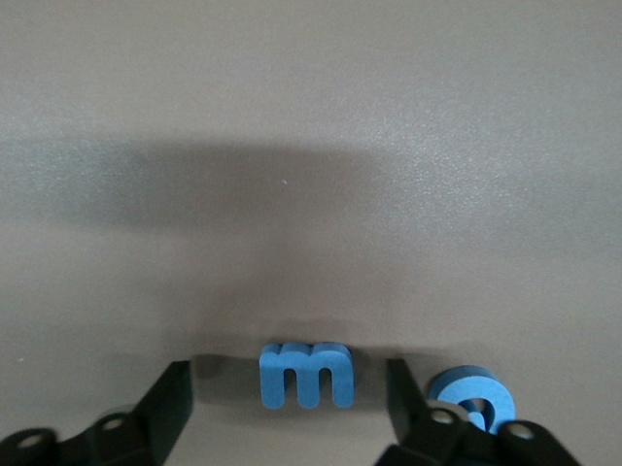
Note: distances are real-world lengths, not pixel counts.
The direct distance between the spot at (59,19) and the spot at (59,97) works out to 3 cm.
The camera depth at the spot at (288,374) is 15 cm.
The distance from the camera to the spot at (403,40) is 13 cm.
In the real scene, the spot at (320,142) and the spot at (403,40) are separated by 5 cm, point to point.
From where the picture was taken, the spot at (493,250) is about 14 cm away.
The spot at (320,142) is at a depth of 14 cm.
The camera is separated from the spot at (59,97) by 14 cm.
